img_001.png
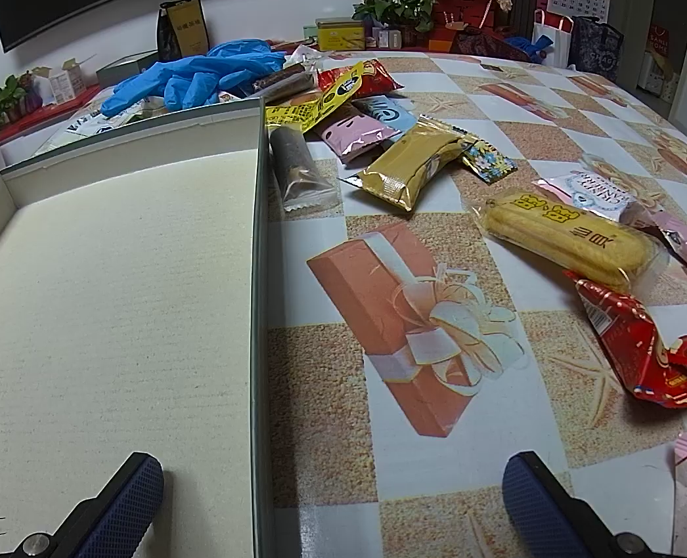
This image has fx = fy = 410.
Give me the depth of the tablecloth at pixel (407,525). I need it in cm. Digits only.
9.9
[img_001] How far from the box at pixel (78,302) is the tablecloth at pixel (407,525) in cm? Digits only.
16.3
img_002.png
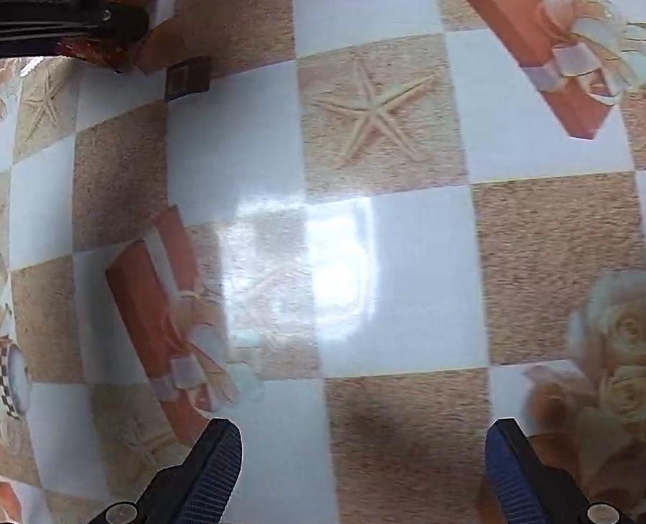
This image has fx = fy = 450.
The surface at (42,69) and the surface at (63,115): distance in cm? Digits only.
5.6
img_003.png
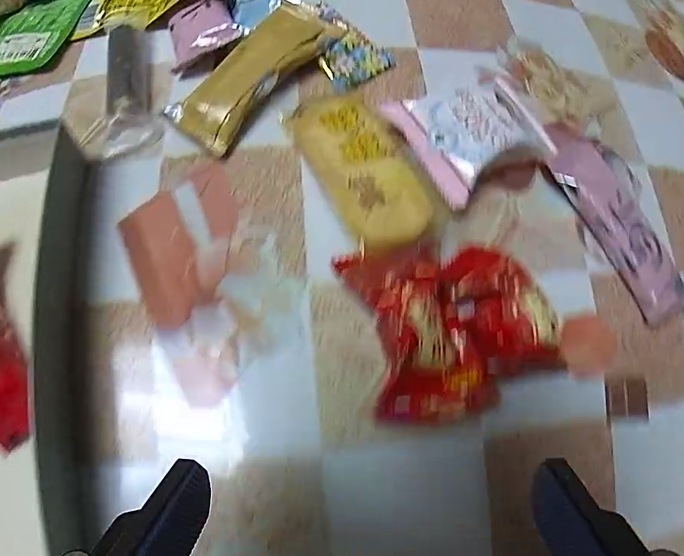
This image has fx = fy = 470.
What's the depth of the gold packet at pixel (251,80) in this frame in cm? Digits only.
19.9
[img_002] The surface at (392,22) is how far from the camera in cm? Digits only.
16.4
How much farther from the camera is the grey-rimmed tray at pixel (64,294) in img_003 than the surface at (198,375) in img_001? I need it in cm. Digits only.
4.1
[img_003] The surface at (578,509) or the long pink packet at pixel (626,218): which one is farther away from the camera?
long pink packet at pixel (626,218)
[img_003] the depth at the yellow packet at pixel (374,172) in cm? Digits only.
19.3
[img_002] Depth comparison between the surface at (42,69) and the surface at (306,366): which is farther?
surface at (42,69)
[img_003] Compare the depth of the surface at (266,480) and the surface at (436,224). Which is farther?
surface at (436,224)
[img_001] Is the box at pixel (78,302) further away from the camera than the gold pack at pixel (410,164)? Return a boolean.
false
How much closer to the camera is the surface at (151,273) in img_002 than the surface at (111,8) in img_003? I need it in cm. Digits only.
3.0
